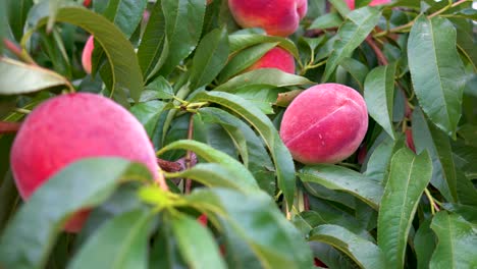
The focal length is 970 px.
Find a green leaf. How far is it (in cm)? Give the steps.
Location: (436, 71)
Edge pixels: (424, 15), (448, 135)
Apparent size = sqrt((448 - 424)^2 + (135 - 15)^2) = 122 px
Physical size ≈ 8.8 cm
Depth = focal length * physical size / apparent size = 970 * 8.8 / 122 = 70.0 cm
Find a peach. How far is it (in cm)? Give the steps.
Location: (75, 141)
Edge pixels: (11, 158), (141, 124)
Apparent size = sqrt((141 - 11)^2 + (158 - 124)^2) = 134 px
Physical size ≈ 6.7 cm
Depth = focal length * physical size / apparent size = 970 * 6.7 / 134 = 48.5 cm
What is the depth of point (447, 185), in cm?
71.7
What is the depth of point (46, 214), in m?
0.434
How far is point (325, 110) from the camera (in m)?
0.700
